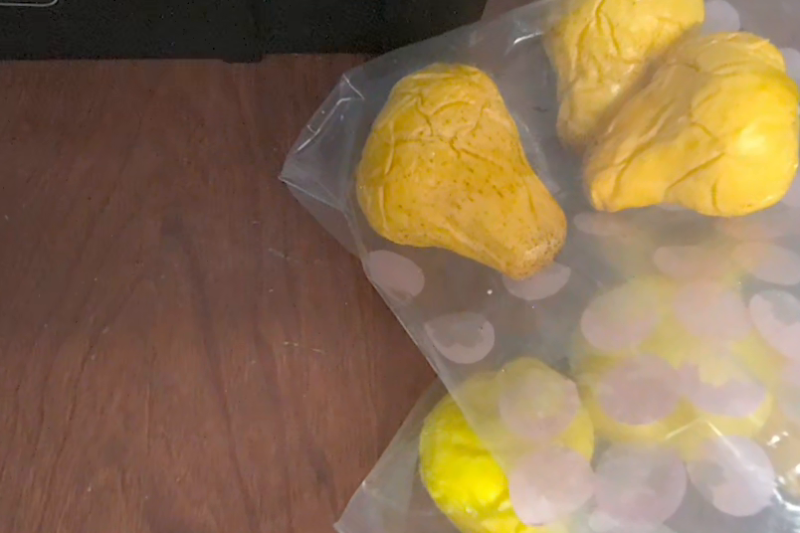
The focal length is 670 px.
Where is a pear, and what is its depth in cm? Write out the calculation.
Position in the image: (456, 166)
Edges: (395, 87), (491, 267)
Size in pixels = √((491 − 395)² + (267 − 87)²) = 204 px
Real size ≈ 7.2 cm
Distance = focal length × real size ÷ size in pixels = 670 × 7.2 ÷ 204 = 23.6 cm
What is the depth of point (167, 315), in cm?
26.7
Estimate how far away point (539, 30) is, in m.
0.282
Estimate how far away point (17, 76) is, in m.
0.282
